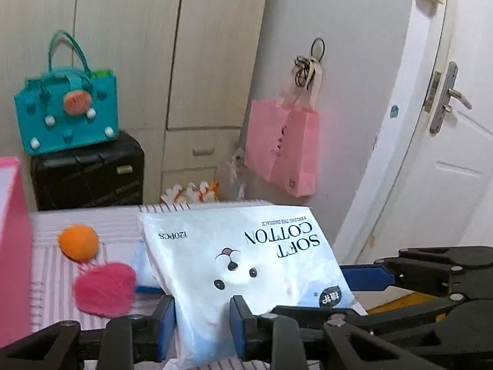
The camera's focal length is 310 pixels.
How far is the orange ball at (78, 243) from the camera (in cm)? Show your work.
Physical size ≈ 4.1 cm
Opposite edges: (78, 225), (78, 262)
Size in the image = 262 − 225 = 37 px
Depth = focal length × physical size / size in the image = 310 × 4.1 / 37 = 34.4 cm
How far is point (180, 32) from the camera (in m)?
0.935
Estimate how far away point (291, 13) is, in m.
0.903
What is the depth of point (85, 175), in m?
0.878
